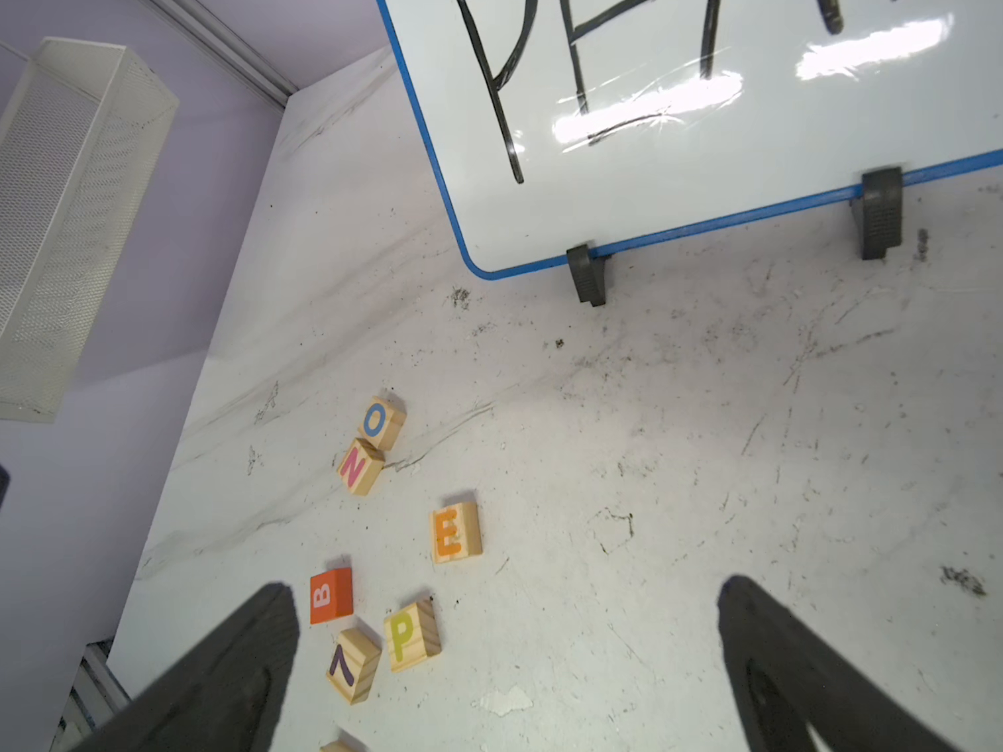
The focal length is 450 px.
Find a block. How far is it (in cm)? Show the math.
Location: (453, 523)
Endpoints: (432, 535), (480, 529)
Span in pixels = sqrt((480 - 432)^2 + (535 - 529)^2) = 48 px
Actual span: about 3.2 cm
Depth = focal length * actual span / span in pixels = 450 * 3.2 / 48 = 30.0 cm
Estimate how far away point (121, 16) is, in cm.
55.7
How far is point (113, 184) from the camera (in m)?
0.416
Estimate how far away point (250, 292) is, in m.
0.560
